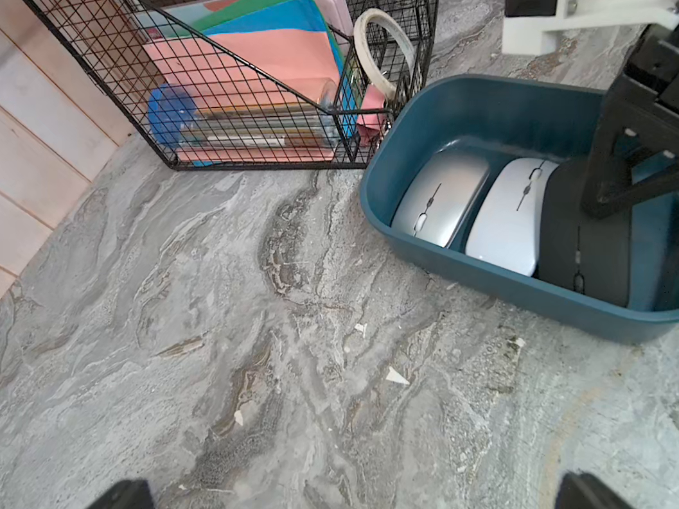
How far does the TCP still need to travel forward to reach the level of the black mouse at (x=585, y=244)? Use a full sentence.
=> The along-axis distance from the fingertips to the black mouse at (x=585, y=244) works out to 8.5 inches.
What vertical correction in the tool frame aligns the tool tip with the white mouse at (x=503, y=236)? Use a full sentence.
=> In gripper coordinates, the vertical correction needed to align with the white mouse at (x=503, y=236) is 2.1 inches down.
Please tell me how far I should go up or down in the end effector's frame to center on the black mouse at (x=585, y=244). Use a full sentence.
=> The TCP, moving up or down in the gripper's frame to center on the black mouse at (x=585, y=244), needs to go 2.0 inches down.
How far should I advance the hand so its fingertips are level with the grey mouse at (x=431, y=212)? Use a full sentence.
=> Projected onto the approach axis, the distance from the fingertips to the grey mouse at (x=431, y=212) comes to 10.6 inches.
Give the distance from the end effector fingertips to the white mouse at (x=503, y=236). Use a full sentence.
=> Measured from the fingertips, the white mouse at (x=503, y=236) is 10.4 inches away.
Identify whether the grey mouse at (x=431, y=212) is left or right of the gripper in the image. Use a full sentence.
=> The side of the gripper that the grey mouse at (x=431, y=212) is on is the right.
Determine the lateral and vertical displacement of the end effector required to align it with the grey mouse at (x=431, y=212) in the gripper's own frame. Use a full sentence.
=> The alignment correction needed for the grey mouse at (x=431, y=212) in the gripper's frame is 2.5 inches right and 2.0 inches down.
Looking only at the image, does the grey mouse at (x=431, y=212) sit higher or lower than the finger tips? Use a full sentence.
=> In the image, the grey mouse at (x=431, y=212) appears higher than the finger tips.
